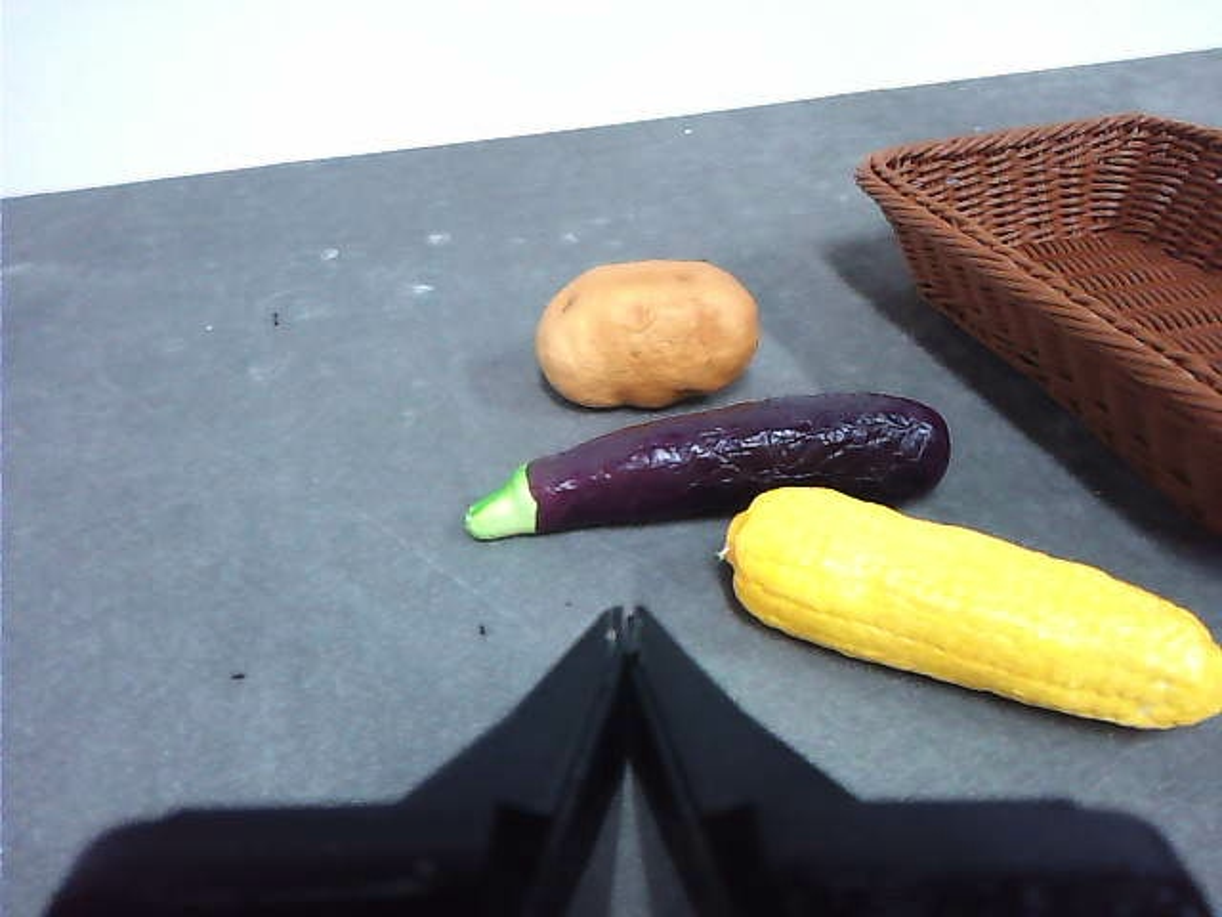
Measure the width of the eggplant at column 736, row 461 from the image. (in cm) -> approx. 3.7cm
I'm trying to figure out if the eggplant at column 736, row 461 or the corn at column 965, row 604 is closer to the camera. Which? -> the corn
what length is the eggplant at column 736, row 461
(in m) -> approx. 0.155m
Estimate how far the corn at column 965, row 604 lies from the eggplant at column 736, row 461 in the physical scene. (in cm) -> approx. 9.1cm
